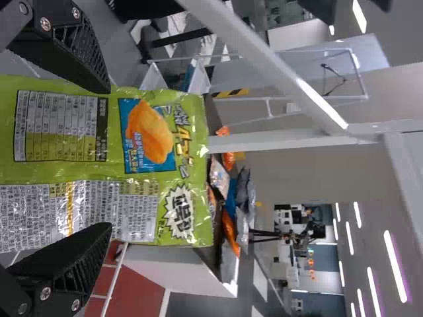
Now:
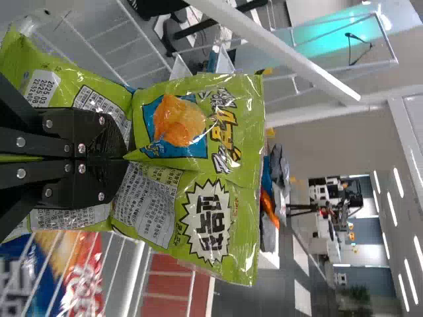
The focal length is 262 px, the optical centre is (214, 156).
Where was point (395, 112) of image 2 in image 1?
[392, 151]
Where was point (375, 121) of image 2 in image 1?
[342, 153]
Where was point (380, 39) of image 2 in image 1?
[352, 75]
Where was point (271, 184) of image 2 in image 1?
[234, 209]
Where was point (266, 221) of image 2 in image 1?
[226, 249]
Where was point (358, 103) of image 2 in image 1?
[344, 132]
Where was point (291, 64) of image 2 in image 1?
[264, 68]
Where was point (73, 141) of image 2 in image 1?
out of view
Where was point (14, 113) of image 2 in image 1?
out of view
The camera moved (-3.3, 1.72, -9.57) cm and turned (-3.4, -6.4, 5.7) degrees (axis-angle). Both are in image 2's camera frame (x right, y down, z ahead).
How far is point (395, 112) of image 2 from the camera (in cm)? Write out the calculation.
Match in image 1: (392, 151)
Lens distortion: small
With the camera's turn undone = (392, 151) rotated by (3.4, 6.4, -5.7) degrees = (437, 113)
Disparity in x = 437 − 395 = 42 px
Pixels from centre = 437 − 214 = 223 px
Depth = (focal length × move right − pixels from centre × move ahead) ÷ disparity = (262 × (-3.3) − 223 × (-9.57)) ÷ 42 = (-864.6 − (-2134.11)) ÷ 42 = 1269.51 ÷ 42 = 30.2 cm
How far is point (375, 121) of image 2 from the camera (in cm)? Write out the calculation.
Match in image 1: (342, 153)
Lens distortion: small
With the camera's turn undone = (342, 153) rotated by (3.4, 6.4, -5.7) degrees = (379, 122)
Disparity in x = 379 − 375 = 4 px, too small to triangulate
Depth by eye ≈ 171.0 cm
